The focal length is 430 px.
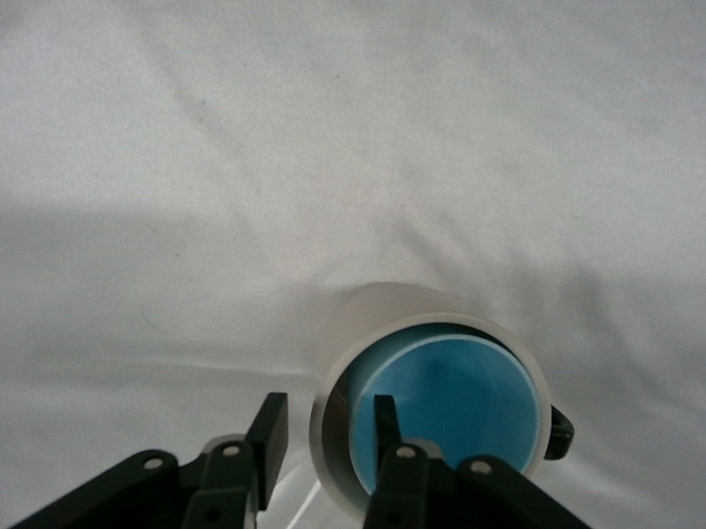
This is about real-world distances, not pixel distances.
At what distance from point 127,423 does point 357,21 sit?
0.814 ft

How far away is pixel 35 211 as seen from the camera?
8.41 inches

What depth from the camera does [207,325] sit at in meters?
0.231

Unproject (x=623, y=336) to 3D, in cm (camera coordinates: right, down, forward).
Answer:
(16.2, 4.1, 25.7)

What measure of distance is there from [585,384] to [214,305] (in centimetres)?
22.4

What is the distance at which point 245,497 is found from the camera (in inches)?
3.56

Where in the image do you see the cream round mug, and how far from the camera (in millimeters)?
(364, 330), 172 millimeters

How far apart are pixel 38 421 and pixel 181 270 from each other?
0.114 metres

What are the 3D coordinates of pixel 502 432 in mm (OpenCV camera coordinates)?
(63, 71, 184)

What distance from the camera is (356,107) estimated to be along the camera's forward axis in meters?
0.223

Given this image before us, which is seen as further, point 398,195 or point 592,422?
point 592,422

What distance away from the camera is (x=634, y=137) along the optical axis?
0.240 meters

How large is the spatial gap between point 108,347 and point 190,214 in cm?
8.5

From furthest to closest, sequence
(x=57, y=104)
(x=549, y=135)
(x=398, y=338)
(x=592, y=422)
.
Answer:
(x=592, y=422), (x=549, y=135), (x=57, y=104), (x=398, y=338)

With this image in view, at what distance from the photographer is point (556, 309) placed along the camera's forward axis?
0.821ft

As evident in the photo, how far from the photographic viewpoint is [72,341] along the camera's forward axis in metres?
0.225

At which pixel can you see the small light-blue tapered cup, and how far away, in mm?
(448, 402), 215 mm

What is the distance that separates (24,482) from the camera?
23.3 centimetres

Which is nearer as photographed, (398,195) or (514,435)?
(514,435)
